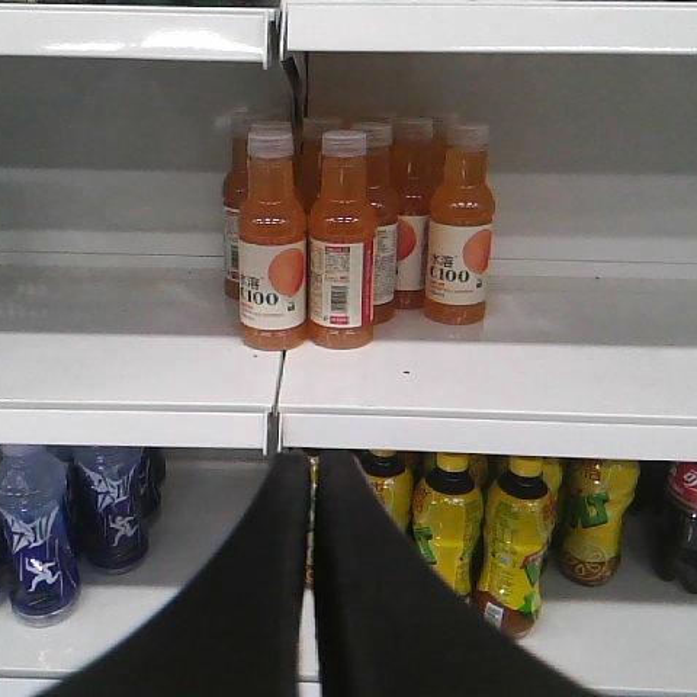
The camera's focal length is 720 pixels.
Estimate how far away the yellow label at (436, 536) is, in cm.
68.6
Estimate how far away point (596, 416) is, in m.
0.569
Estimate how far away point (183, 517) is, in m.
0.906
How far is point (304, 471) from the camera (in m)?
0.108
